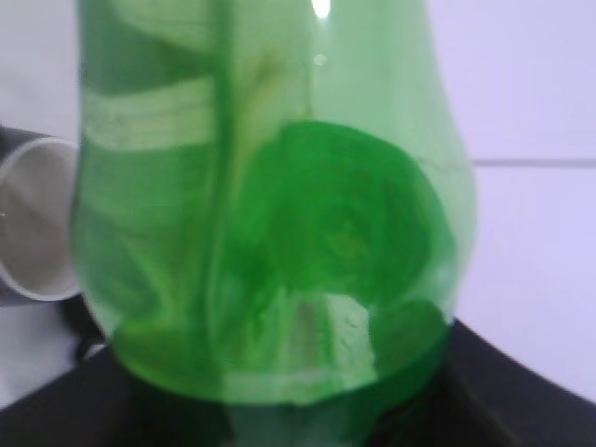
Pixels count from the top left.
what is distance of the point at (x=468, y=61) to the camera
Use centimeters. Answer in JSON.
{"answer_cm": 37.4}
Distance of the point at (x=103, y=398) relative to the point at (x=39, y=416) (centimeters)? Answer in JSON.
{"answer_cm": 0.8}
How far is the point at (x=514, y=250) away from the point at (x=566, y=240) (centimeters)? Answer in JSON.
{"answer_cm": 3.8}
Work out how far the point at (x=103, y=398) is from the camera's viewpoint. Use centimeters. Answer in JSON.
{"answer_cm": 6.6}
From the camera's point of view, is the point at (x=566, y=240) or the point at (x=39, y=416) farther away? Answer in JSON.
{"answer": "point at (x=566, y=240)"}
